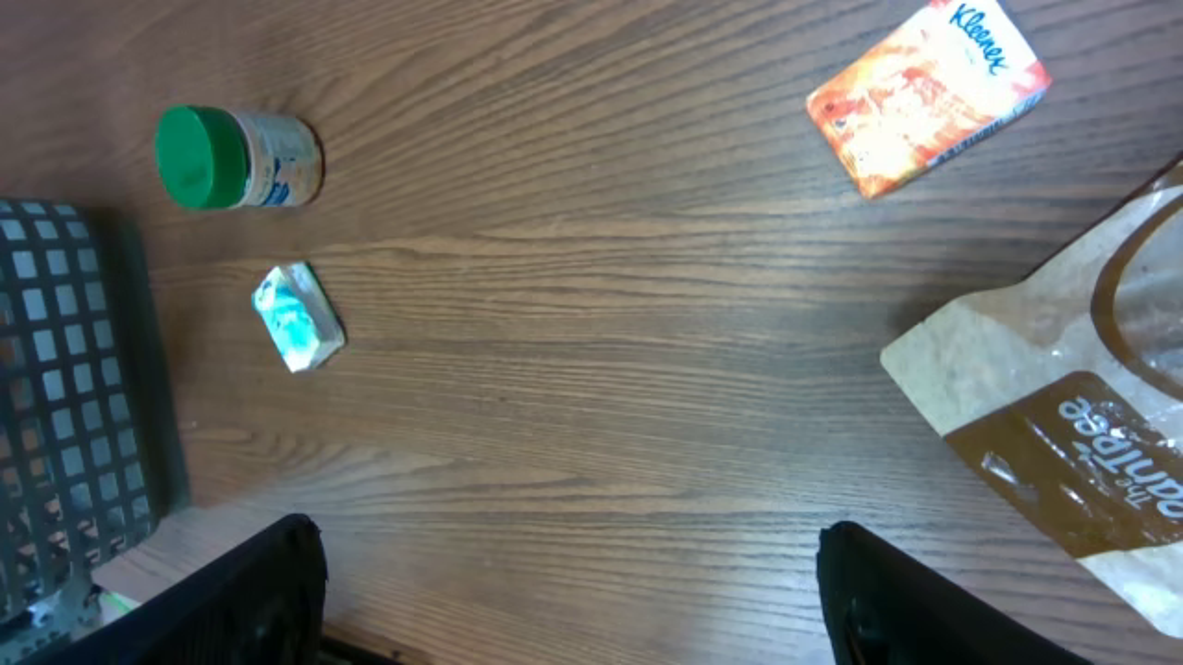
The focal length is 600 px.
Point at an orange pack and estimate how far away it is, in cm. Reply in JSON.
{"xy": [928, 96], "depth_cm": 23.6}
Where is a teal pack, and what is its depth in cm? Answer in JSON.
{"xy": [298, 314], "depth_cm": 45.2}
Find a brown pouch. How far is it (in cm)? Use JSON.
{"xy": [1073, 407], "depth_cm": 21.5}
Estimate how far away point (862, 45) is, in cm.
26.7
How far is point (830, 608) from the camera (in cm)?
9.3
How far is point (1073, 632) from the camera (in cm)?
27.3
